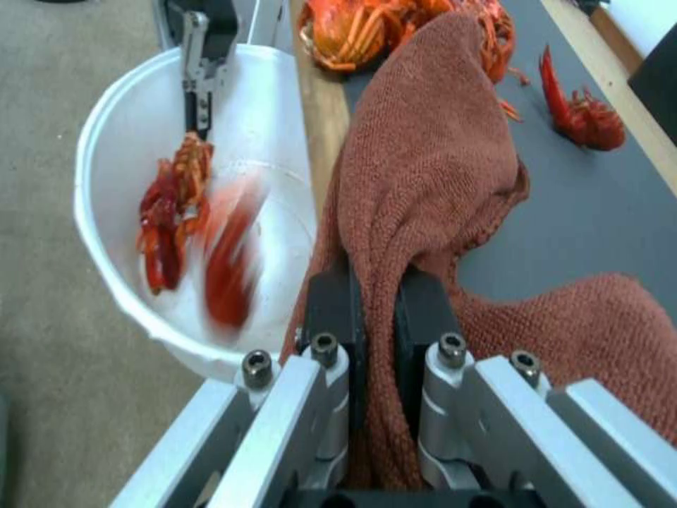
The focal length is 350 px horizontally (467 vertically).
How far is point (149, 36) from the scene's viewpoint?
1.203 metres

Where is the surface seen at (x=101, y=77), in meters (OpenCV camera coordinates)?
(-0.745, -0.426, 1.070)

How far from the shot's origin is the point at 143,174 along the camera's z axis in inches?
11.22

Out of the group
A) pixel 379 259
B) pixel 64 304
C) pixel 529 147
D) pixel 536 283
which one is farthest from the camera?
pixel 64 304

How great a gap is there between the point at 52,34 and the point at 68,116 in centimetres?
27.6

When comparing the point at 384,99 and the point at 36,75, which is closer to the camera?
the point at 384,99

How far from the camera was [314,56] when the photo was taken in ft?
0.666

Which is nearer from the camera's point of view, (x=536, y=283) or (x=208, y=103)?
(x=536, y=283)

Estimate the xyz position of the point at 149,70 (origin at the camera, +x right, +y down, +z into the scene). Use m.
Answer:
(-0.155, -0.115, 0.278)

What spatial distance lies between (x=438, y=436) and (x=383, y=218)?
5.6 cm

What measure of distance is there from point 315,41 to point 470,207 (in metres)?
0.120

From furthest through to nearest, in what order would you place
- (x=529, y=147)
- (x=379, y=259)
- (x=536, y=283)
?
(x=529, y=147)
(x=536, y=283)
(x=379, y=259)

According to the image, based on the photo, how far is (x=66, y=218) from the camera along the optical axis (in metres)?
0.858

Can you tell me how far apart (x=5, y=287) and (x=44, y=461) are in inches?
12.36

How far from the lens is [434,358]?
0.293 feet

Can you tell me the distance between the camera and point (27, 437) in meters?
0.671

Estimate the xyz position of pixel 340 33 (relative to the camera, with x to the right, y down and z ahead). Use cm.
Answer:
(0.1, -9.5, 19.3)

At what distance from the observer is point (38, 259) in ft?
2.643

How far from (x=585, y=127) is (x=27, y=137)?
1226mm

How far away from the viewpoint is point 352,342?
94 millimetres

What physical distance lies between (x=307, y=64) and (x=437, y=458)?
0.178 meters

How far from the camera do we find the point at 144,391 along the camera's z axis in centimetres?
77.9

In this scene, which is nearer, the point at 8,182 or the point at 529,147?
the point at 529,147
